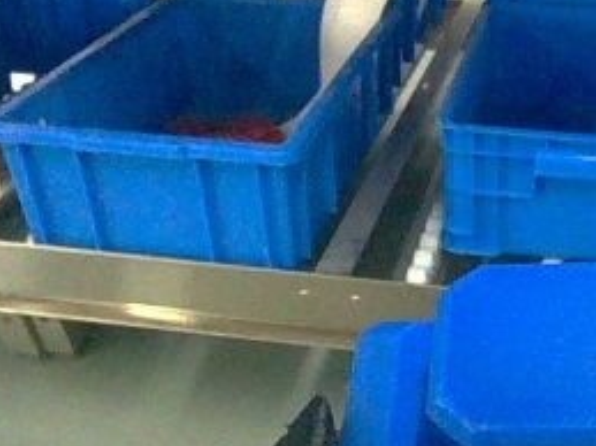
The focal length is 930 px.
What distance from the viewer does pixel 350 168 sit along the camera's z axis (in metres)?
1.212

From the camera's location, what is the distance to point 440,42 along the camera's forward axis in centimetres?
162.5

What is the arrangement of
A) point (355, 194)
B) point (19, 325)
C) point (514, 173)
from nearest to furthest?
point (514, 173), point (355, 194), point (19, 325)

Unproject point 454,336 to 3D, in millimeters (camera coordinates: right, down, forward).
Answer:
(13, 10, 76)

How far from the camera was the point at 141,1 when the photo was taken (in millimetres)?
1866

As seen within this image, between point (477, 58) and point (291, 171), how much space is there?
0.358 metres

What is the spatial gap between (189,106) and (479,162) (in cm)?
63.6

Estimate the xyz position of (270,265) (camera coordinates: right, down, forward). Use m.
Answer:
(-0.028, 0.048, 1.055)

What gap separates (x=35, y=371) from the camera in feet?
4.997

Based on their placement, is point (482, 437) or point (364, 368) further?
point (364, 368)

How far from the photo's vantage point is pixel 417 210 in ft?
3.878

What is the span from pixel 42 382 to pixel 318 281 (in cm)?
64.5

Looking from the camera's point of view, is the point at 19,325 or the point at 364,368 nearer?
the point at 364,368

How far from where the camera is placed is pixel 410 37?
1520 millimetres

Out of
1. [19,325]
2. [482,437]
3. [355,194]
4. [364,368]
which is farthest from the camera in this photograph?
[19,325]

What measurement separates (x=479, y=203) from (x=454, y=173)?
46 mm

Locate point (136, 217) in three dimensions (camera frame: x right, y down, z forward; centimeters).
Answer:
(-17.4, -0.6, 108.3)

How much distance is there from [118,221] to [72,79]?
0.725 ft

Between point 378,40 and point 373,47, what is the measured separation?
0.014 metres

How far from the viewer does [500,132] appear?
3.137 feet

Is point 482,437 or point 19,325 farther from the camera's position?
point 19,325

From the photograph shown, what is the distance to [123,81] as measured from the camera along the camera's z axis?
1322 millimetres

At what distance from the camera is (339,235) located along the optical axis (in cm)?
110.0
